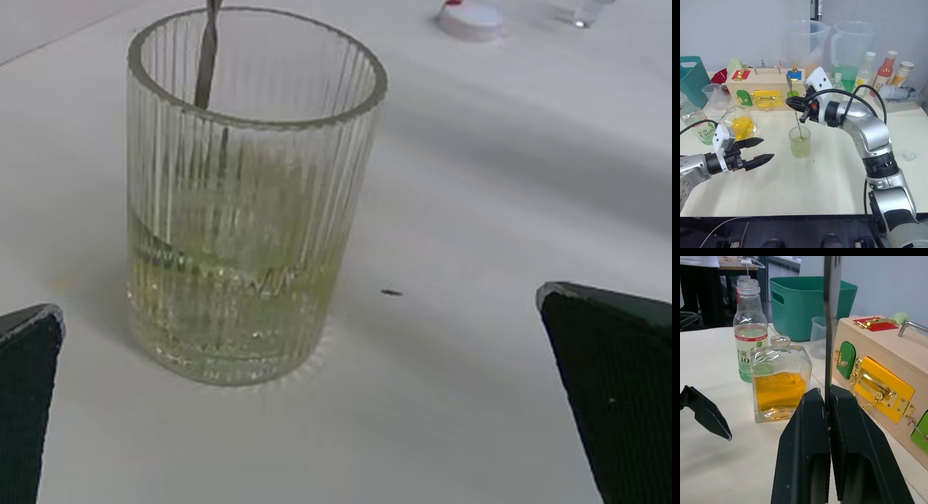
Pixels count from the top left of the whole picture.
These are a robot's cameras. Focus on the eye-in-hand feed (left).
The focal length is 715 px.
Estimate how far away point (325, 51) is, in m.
0.203
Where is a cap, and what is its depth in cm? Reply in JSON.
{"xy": [472, 17], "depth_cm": 42.8}
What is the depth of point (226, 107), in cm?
21.7
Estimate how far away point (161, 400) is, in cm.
21.7
